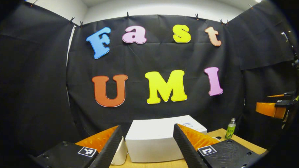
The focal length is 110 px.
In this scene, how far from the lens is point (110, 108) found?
0.76 metres

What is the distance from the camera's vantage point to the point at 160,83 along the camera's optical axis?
0.81 metres

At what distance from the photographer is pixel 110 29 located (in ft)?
2.65

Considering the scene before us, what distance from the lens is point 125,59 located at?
0.81 metres

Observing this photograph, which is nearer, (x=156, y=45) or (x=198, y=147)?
(x=198, y=147)

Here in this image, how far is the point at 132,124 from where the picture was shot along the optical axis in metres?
0.57

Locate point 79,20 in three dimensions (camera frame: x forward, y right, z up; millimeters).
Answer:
(780, -816, 828)

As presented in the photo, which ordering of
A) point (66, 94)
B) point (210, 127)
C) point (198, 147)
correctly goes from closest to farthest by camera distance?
point (198, 147), point (66, 94), point (210, 127)

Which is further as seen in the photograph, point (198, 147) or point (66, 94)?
point (66, 94)

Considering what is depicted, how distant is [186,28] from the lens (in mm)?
855

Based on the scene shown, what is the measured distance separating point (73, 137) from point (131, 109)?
63.4 cm

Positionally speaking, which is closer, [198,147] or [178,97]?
[198,147]

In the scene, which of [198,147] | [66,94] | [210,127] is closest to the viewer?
[198,147]

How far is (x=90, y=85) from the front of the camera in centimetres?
76.3

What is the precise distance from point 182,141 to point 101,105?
0.78 metres

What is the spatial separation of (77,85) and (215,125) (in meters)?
1.32

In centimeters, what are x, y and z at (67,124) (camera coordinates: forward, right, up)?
(61.1, -67.9, -38.7)

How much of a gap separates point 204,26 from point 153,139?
1241mm

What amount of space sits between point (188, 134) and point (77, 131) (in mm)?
985

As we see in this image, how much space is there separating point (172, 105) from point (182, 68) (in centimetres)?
35.0

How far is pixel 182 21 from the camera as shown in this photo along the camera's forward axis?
33.95 inches

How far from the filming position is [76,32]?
77.7cm

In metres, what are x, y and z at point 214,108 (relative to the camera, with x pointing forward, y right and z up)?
(0.793, 0.589, -0.255)
